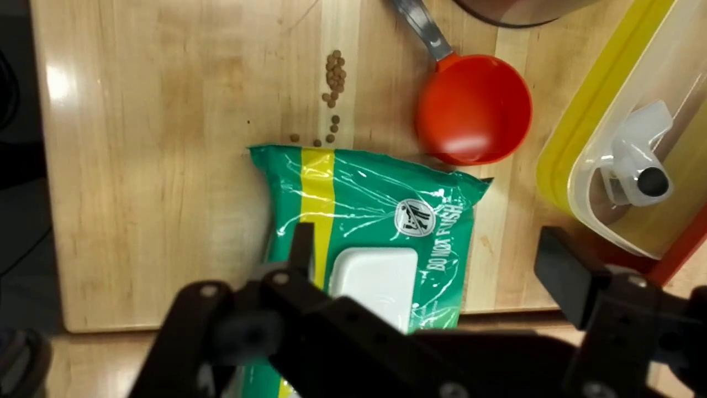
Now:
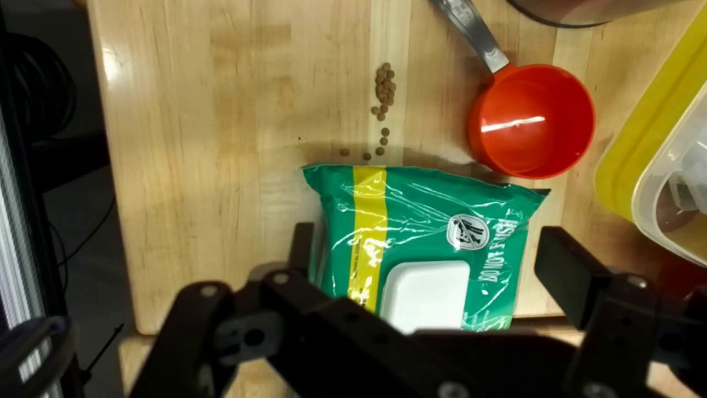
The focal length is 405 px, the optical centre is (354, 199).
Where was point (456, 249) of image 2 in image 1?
[404, 235]
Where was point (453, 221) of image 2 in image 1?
[401, 206]
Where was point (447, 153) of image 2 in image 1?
[396, 143]
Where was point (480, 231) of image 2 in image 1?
[427, 216]
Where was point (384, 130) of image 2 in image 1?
[335, 118]
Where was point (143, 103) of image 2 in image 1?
[82, 77]
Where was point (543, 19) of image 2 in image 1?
[484, 17]
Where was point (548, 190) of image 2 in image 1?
[491, 178]
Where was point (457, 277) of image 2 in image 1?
[405, 265]
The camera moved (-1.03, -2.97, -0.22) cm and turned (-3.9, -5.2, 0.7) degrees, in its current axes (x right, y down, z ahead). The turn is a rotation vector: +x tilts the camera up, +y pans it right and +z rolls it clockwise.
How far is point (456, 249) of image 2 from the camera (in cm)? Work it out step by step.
Match in image 1: (404, 235)
Lens distortion: small
Without the rotation = (404, 235) rotated by (3.9, 5.2, -0.7) degrees = (442, 207)
Disparity in y = 207 − 249 = -42 px
Pixels from centre = 207 − 199 = 8 px
Depth = (focal length × move down − pixels from centre × move ahead) / disparity = (405 × (-2.97) − 8 × (-0.22)) / (-42) = (-1202.85 − (-1.76)) / (-42) = -1201.09 / (-42) = 28.6 cm
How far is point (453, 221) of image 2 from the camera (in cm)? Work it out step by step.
Match in image 1: (401, 206)
Lens distortion: small
Without the rotation = (401, 206) rotated by (3.9, 5.2, -0.7) degrees = (439, 177)
Disparity in y = 177 − 221 = -44 px
Pixels from centre = 177 − 199 = -22 px
Depth = (focal length × move down − pixels from centre × move ahead) / disparity = (405 × (-2.97) − (-22) × (-0.22)) / (-44) = (-1202.85 − 4.84) / (-44) = -1207.69 / (-44) = 27.4 cm
